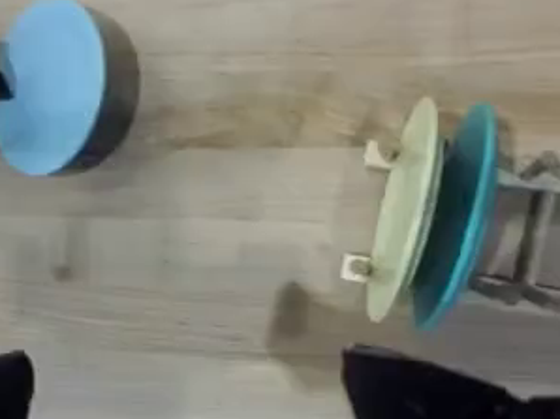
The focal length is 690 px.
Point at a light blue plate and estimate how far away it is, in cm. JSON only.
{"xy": [468, 170], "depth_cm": 30.7}
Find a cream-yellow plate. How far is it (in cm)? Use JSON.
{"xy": [410, 192], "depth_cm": 32.0}
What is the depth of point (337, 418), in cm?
43.1
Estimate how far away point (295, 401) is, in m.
0.439
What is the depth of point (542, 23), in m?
0.381
